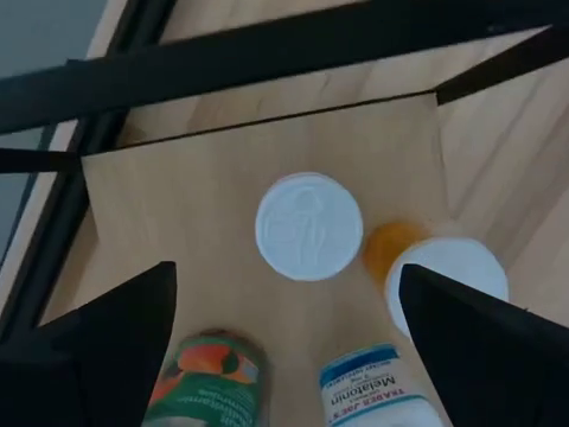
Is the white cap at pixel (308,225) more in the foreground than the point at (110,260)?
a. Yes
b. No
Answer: a
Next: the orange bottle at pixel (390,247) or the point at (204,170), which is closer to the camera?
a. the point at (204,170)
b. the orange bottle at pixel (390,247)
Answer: b
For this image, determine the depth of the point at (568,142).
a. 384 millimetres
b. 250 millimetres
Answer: b
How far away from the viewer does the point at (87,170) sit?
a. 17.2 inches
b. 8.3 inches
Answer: b
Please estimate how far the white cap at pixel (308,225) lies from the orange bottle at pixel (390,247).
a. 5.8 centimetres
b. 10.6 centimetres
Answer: a
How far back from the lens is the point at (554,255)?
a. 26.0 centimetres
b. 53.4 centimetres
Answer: a
